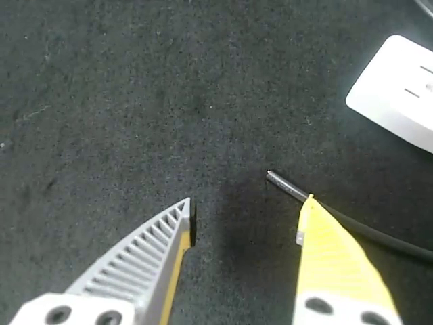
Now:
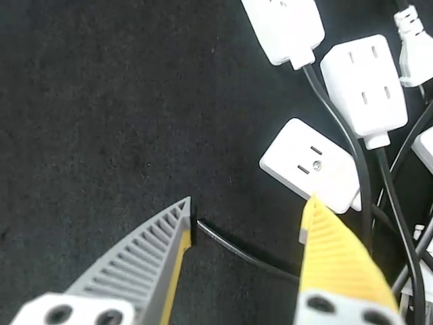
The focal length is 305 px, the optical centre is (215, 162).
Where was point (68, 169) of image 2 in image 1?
[123, 112]
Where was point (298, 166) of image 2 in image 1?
[404, 89]
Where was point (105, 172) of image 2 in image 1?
[162, 116]
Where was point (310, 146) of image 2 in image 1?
[420, 66]
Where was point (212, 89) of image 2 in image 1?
[286, 20]
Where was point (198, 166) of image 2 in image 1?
[269, 107]
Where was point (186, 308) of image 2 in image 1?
[253, 280]
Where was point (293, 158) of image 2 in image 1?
[398, 80]
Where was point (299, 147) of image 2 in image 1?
[405, 68]
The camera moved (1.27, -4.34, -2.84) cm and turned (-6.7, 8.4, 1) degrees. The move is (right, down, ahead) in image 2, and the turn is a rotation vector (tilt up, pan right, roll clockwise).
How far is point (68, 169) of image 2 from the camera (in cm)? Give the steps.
In image 1: (123, 112)
Lens distortion: small
Without the rotation = (123, 112) rotated by (6.7, -8.4, -1) degrees = (67, 72)
Shift in y = 72 - 169 = -97 px
Pixels from centre = 72 - 162 = -90 px
Depth = (focal length * move down - pixels from centre * move ahead) / shift = (305 * (-4.34) - (-90) * (-2.84)) / (-97) = (-1323.7 - 255.6) / (-97) = -1579.3 / (-97) = 16.3 cm
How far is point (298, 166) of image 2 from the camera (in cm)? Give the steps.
In image 1: (404, 89)
Lens distortion: small
Without the rotation = (404, 89) rotated by (6.7, -8.4, -1) degrees = (351, 54)
Shift in y = 54 - 166 = -112 px
Pixels from centre = 54 - 162 = -108 px
Depth = (focal length * move down - pixels from centre * move ahead) / shift = (305 * (-4.34) - (-108) * (-2.84)) / (-112) = (-1323.7 - 306.72) / (-112) = -1630.42 / (-112) = 14.6 cm
